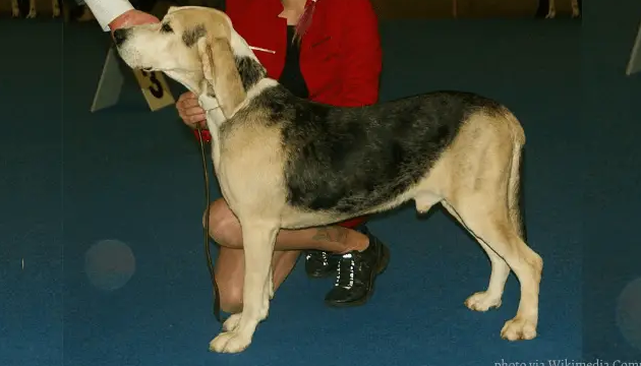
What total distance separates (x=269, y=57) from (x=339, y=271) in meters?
1.10

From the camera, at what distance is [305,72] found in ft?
15.3

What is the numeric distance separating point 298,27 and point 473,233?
1320 mm

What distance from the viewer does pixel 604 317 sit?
430 centimetres

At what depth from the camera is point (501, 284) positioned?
4442 millimetres

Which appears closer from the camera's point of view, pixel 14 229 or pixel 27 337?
pixel 27 337

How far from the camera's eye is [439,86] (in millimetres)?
10356

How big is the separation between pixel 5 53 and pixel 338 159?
1102 centimetres

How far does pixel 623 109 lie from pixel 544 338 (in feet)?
14.6

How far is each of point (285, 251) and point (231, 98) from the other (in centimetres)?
129

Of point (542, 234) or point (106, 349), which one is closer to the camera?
point (106, 349)

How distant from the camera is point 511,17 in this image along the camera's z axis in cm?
1805

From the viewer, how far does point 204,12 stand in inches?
148

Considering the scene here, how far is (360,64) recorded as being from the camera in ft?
14.9

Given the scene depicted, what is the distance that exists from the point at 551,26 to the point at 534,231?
442 inches

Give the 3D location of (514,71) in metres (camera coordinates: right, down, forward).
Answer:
(2.30, -1.32, 11.41)

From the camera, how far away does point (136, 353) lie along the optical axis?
159 inches

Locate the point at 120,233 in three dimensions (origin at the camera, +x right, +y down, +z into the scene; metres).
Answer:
(-1.16, 0.29, 5.60)

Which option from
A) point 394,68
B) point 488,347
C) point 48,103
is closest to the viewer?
point 488,347

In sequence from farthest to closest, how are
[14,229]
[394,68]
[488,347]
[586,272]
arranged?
[394,68] > [14,229] > [586,272] > [488,347]

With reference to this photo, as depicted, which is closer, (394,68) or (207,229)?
(207,229)

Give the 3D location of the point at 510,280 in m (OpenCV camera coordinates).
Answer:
(0.96, 0.49, 4.88)

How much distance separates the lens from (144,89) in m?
8.71
